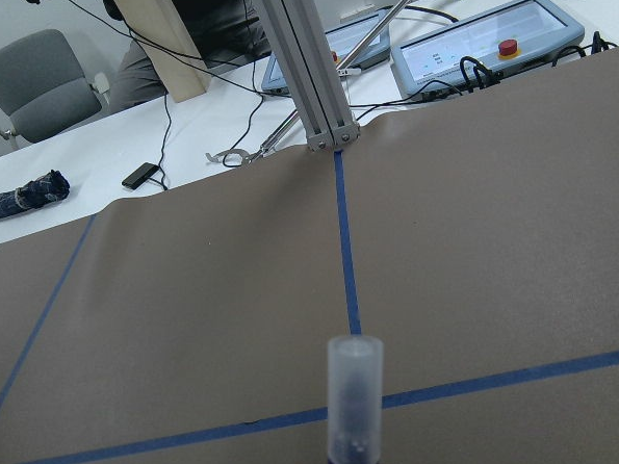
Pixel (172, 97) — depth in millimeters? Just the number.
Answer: 1253
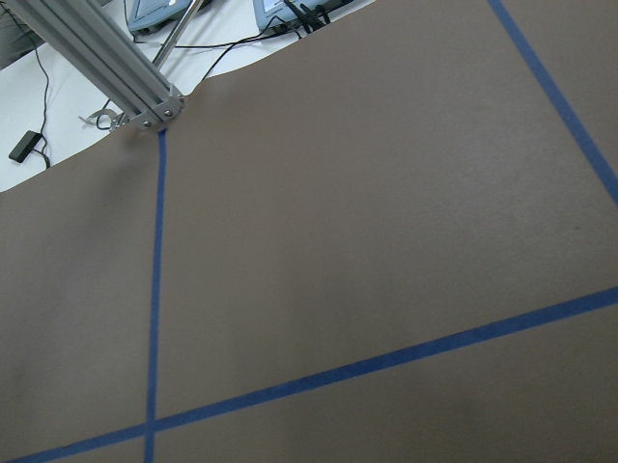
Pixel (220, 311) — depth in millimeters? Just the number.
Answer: 393
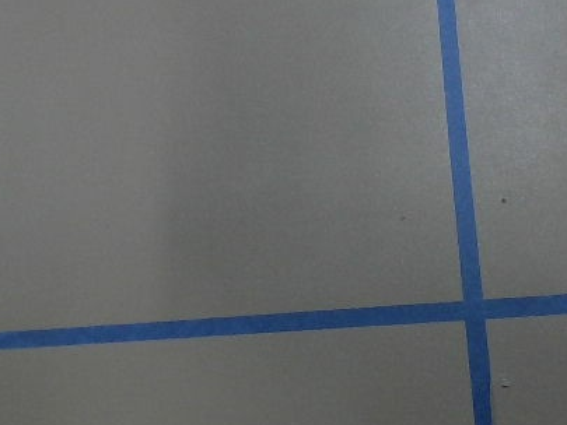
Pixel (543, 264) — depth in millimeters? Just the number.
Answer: 326
